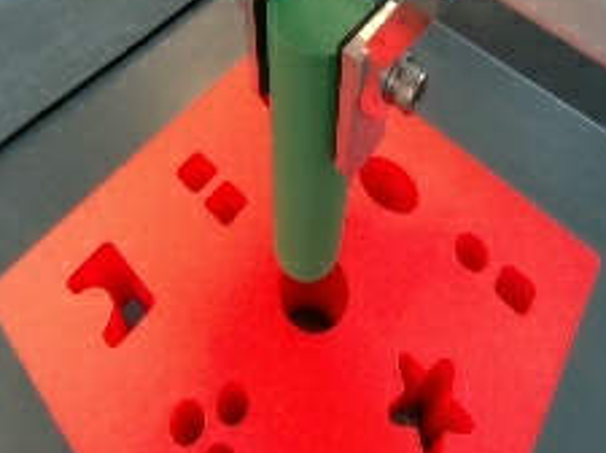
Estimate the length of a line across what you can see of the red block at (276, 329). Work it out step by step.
Real size ≈ 25.2 cm
Edge pixels: (39, 244), (541, 425)
Size in the image = √((541 − 39)² + (425 − 244)²) = 534 px
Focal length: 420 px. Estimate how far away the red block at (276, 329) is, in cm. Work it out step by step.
Depth = focal length × real size ÷ size in the image = 420 × 25.2 ÷ 534 = 19.8 cm
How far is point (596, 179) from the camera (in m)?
0.315
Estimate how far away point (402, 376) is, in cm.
20.6
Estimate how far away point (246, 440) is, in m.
0.178
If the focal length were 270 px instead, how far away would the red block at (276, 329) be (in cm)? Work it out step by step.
Depth = focal length × real size ÷ size in the image = 270 × 25.2 ÷ 534 = 12.7 cm
